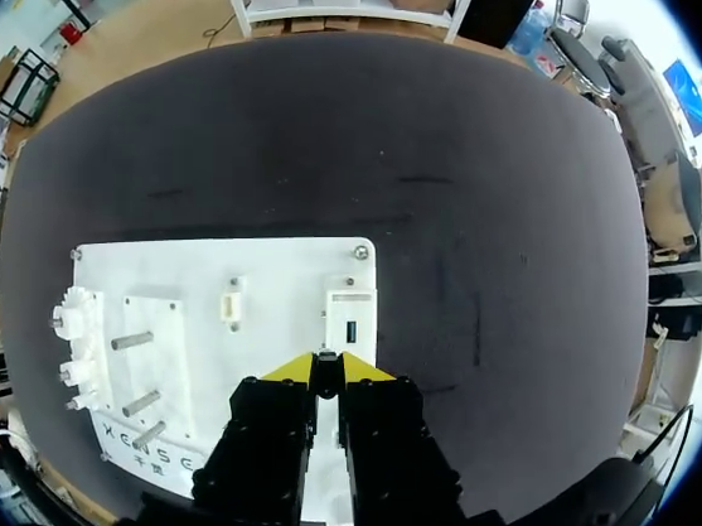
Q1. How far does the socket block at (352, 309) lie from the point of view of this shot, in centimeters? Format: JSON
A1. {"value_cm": 15.3}

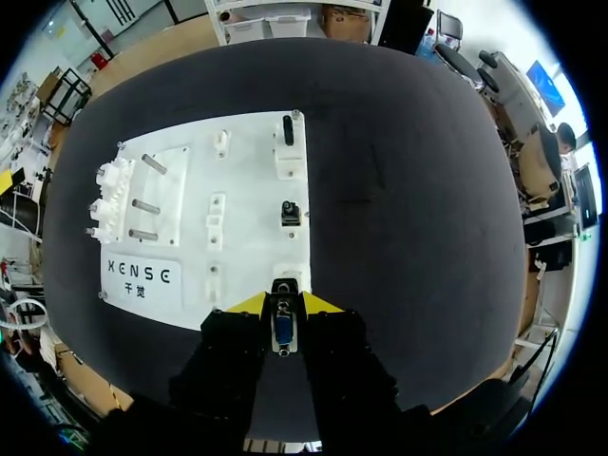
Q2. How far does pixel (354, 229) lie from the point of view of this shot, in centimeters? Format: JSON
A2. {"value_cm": 20.1}

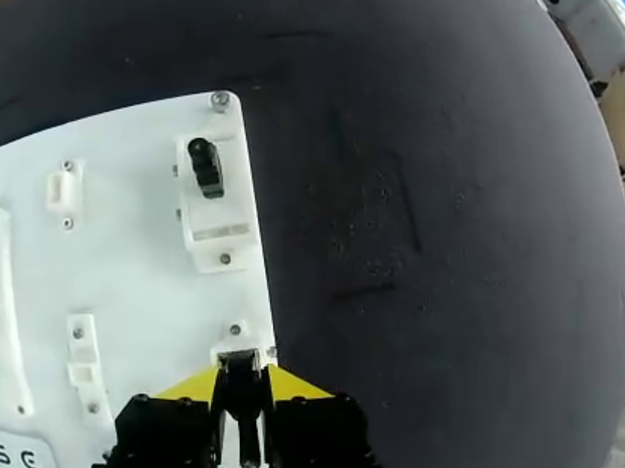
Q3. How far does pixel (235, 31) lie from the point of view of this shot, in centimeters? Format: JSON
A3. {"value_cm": 17.0}

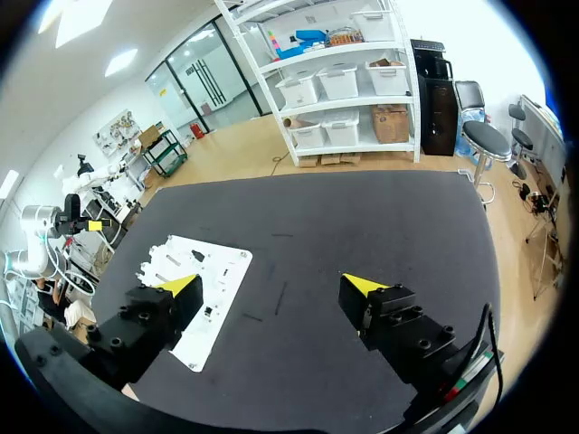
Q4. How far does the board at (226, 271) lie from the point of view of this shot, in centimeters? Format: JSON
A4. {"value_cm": 34.0}

